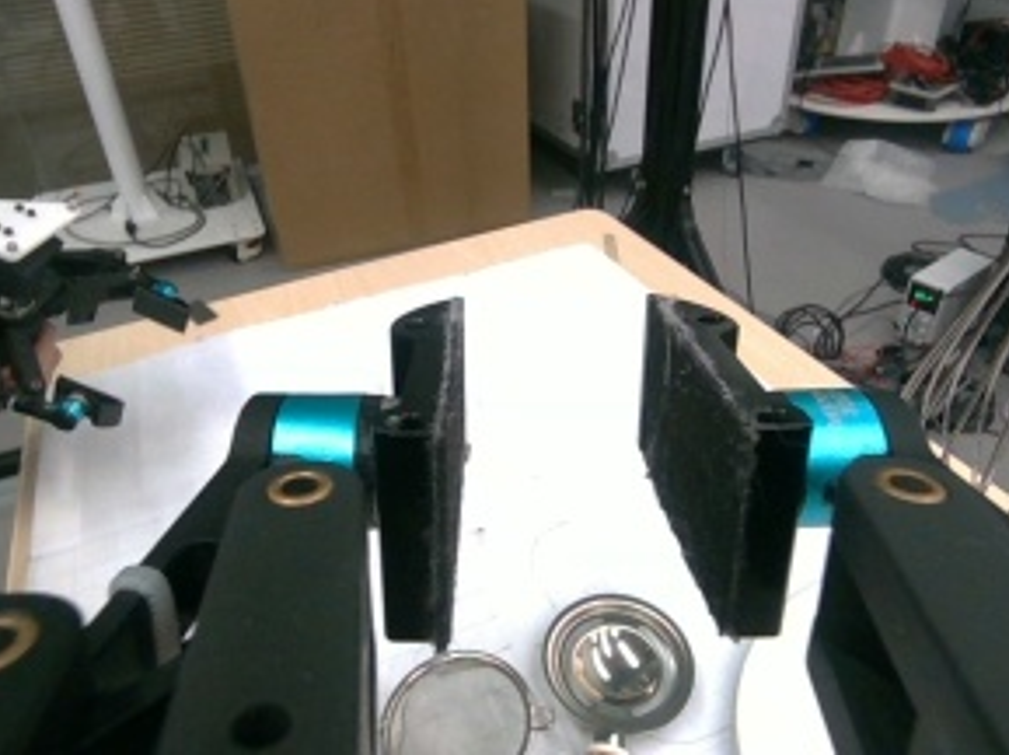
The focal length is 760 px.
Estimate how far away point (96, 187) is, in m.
2.532
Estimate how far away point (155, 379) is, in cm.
61.7
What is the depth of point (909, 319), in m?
1.651
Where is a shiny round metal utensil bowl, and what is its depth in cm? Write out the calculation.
Location: (619, 658)
Edge pixels: (546, 664), (693, 664)
Span in the image = 693 - 546 = 147 px
Physical span ≈ 7.0 cm
Distance = focal length · physical span / span in the image = 760 · 7.0 / 147 = 36.2 cm
